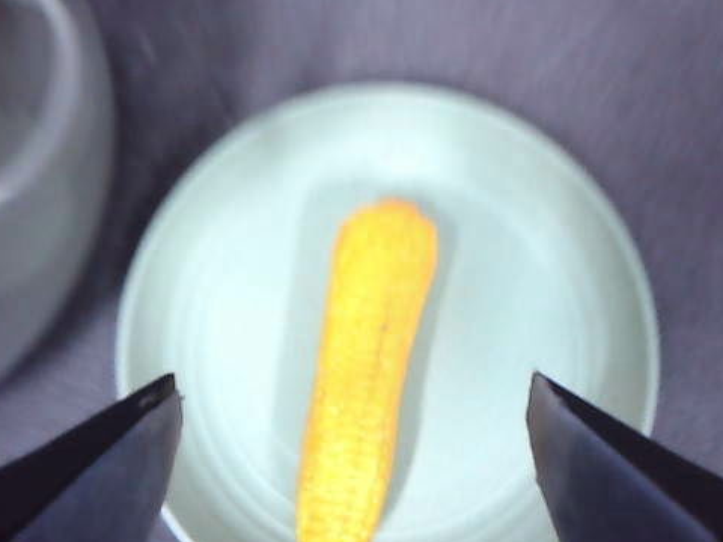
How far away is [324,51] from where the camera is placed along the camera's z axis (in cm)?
30.5

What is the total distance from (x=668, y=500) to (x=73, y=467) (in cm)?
7.8

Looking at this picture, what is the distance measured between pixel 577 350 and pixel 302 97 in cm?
15.9

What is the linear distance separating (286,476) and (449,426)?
0.068 meters

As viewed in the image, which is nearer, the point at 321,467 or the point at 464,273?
the point at 321,467

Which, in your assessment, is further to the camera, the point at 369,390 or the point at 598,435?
the point at 369,390

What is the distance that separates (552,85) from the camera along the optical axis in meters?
0.297

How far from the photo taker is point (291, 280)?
0.284 m

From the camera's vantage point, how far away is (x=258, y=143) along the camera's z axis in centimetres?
27.5

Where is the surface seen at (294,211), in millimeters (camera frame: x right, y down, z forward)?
(-28, -25, 287)

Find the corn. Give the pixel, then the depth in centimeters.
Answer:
(366, 377), 23.9 centimeters

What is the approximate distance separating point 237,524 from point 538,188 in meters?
0.176

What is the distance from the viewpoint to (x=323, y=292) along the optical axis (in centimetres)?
28.2

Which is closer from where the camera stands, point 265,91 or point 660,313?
point 660,313

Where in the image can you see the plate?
(541, 276)

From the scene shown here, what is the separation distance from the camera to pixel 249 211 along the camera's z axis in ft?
0.931

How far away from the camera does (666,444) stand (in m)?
0.271

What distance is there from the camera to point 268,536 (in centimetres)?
26.3

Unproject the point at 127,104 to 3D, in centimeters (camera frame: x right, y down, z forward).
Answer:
(-10.6, -7.5, 30.5)
